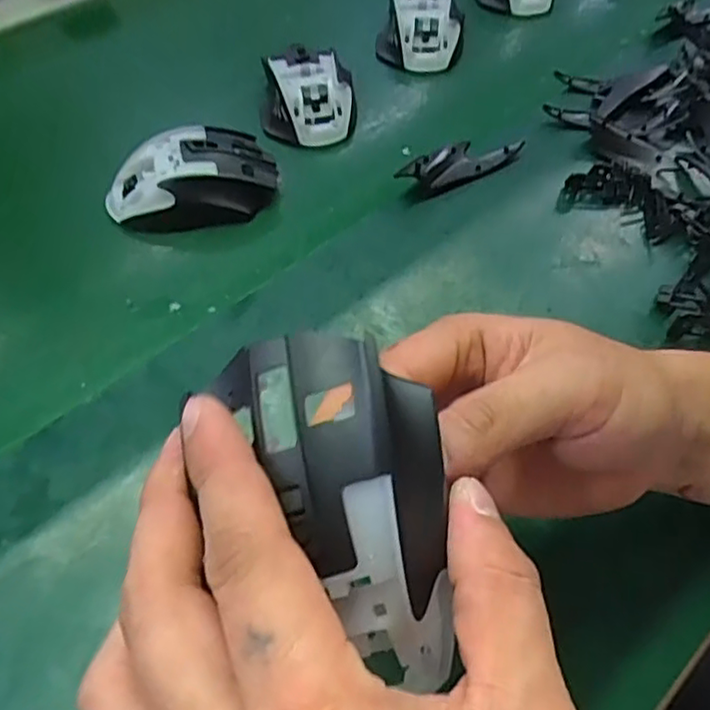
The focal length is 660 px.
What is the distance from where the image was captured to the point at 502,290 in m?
0.414

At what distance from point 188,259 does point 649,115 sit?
0.352 metres

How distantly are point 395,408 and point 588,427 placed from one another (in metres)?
0.070

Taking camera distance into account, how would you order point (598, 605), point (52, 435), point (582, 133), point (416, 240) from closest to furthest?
point (598, 605), point (52, 435), point (416, 240), point (582, 133)

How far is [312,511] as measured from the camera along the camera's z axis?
0.171 metres

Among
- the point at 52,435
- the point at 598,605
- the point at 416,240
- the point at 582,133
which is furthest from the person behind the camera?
the point at 582,133

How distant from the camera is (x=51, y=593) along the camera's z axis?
29.9cm

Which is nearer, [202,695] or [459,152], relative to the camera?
[202,695]

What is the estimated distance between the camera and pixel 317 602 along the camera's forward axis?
0.474 feet

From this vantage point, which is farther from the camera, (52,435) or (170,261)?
(170,261)

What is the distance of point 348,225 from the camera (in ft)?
1.419

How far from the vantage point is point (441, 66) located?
54.6 cm

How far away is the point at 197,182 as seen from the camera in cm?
42.6

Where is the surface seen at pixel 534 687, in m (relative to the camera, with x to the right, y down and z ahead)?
(0.042, 0.078, 0.155)

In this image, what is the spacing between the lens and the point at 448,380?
227 millimetres

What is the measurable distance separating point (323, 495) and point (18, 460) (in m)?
0.231

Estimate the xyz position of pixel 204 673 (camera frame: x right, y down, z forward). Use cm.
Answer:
(-3.4, 7.1, 14.7)

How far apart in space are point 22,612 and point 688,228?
17.11 inches

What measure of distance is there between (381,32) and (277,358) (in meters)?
0.474

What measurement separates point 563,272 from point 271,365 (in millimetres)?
293

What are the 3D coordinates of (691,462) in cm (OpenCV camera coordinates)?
(13.7, 4.4, 26.7)

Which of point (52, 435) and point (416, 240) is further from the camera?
point (416, 240)

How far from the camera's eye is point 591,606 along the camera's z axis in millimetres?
305
